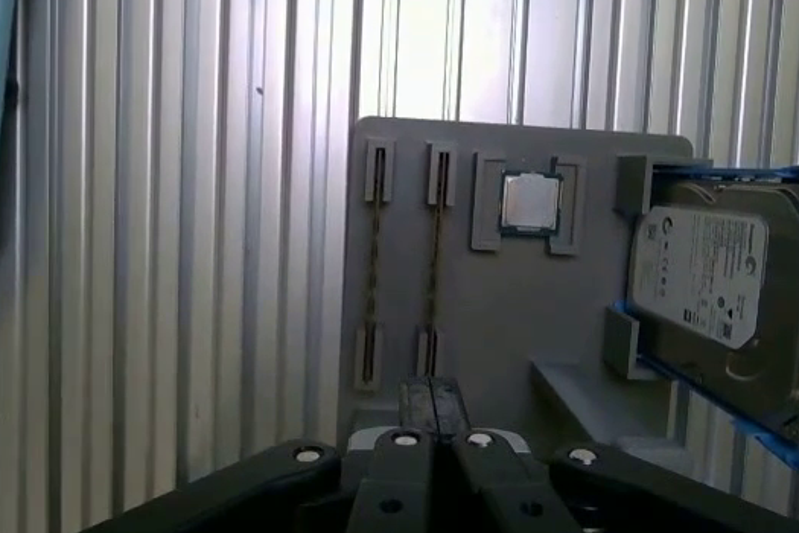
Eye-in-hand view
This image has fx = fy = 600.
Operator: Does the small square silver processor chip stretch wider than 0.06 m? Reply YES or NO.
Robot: NO
